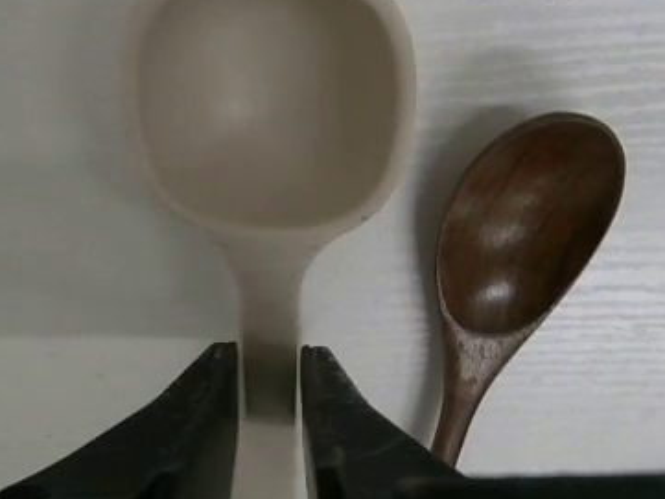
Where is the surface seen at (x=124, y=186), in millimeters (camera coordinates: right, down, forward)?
(-42, -12, 142)

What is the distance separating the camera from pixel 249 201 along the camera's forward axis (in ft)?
0.401

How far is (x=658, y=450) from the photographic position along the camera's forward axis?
0.595ft

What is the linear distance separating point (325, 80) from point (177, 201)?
0.104 feet

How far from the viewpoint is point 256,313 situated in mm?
131

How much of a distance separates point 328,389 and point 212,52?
5.7 centimetres

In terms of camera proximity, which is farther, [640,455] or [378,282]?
[640,455]

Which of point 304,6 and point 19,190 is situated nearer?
point 304,6

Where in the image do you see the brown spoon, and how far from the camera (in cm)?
[518, 243], 14.2 cm

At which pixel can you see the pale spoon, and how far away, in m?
[269,96], 0.120 m

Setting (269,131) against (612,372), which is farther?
(612,372)

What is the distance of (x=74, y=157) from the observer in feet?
0.457

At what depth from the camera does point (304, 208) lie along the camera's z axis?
0.123m

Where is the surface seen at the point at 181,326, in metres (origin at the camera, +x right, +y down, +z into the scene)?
(-0.033, 0.017, 0.156)

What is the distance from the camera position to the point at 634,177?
0.151m

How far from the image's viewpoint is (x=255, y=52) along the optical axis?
0.119m

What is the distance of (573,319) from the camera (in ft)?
0.537

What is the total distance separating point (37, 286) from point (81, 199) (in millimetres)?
23

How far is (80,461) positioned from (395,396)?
0.315ft
